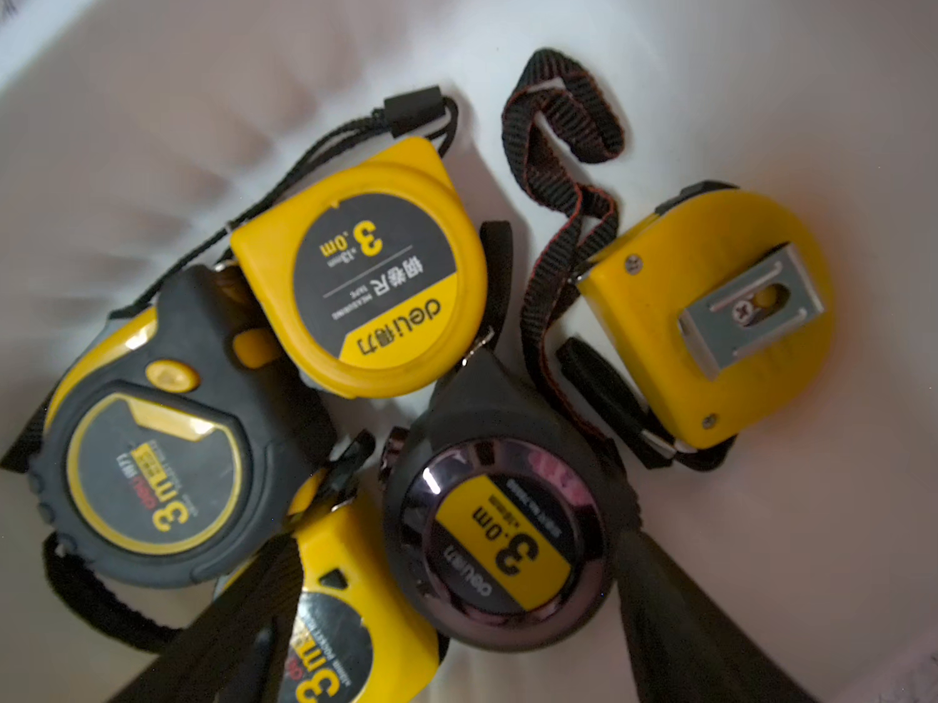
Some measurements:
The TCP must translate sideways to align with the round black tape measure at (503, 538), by 0.010 m to the right.
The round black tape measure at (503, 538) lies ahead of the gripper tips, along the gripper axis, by 0.007 m.
